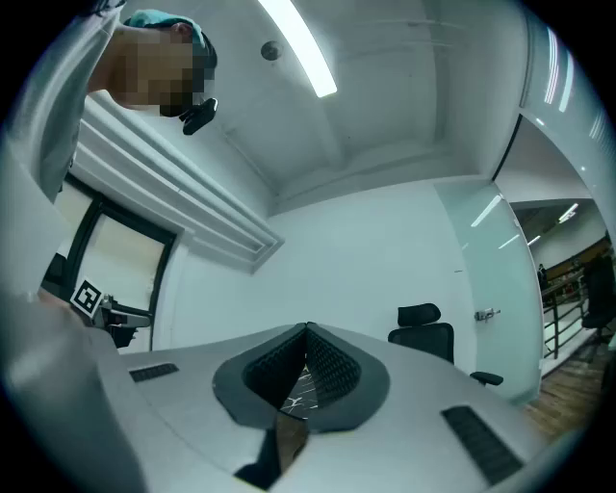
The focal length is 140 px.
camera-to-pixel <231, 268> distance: 1.7 meters
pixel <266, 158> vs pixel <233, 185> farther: pixel <266, 158>
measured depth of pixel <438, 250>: 1.1 meters
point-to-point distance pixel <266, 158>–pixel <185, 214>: 1.5 meters
